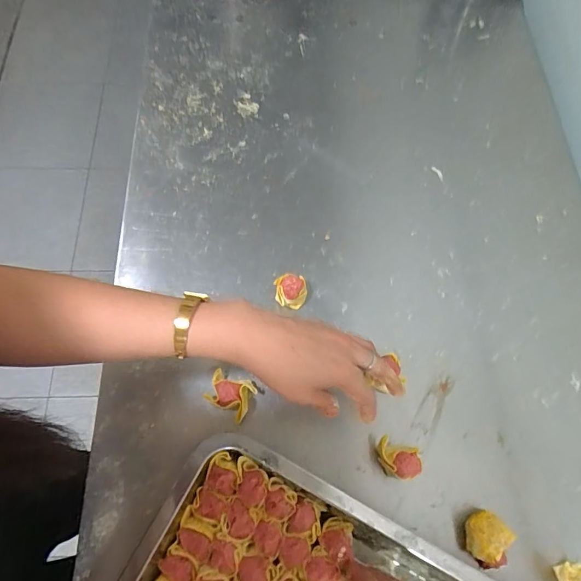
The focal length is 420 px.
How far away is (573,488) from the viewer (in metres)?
0.424

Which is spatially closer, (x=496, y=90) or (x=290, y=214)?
(x=290, y=214)

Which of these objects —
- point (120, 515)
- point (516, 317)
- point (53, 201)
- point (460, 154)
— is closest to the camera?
point (120, 515)

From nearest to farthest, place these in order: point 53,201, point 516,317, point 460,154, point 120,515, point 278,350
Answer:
point 278,350, point 120,515, point 516,317, point 460,154, point 53,201

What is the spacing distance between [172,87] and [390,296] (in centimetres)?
41.5

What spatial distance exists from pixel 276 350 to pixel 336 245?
0.238m

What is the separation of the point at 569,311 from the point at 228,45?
23.02 inches

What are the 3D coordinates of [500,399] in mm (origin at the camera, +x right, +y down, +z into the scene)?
(226, 117, 450)

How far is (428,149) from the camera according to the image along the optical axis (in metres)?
0.572

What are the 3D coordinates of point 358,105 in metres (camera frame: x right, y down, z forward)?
(0.094, -0.257, 0.579)

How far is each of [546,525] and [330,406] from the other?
0.259m

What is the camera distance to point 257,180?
549 mm

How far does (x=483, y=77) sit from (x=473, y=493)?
0.563 meters

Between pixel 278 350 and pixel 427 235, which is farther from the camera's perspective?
pixel 427 235

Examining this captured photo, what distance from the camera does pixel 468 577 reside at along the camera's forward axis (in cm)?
35.1

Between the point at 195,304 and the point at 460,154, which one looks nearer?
the point at 195,304

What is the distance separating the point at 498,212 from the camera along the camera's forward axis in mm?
543

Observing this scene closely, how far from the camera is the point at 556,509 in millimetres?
416

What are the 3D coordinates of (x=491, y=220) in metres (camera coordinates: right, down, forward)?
(0.259, -0.091, 0.539)

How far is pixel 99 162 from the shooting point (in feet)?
4.686

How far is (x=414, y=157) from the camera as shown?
0.563 meters

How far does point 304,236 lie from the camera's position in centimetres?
51.1

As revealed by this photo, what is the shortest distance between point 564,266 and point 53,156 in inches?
61.27
